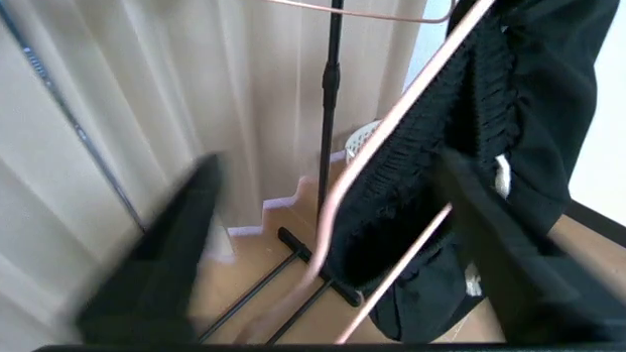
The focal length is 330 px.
How far is the surface at <252, 333> from me, looking through this camera?
=> 41.9 inches
What is the depth value of the surface at <615, 110>?
=> 42.5 inches
What's the additional depth of the surface at <603, 258> compared with the surface at <269, 140>?
=> 6.7 inches
The surface at <251, 193> or the surface at <79, 41>: which one is nearer the camera?
=> the surface at <79, 41>
The surface at <234, 153> — depth?
=> 38.4 inches
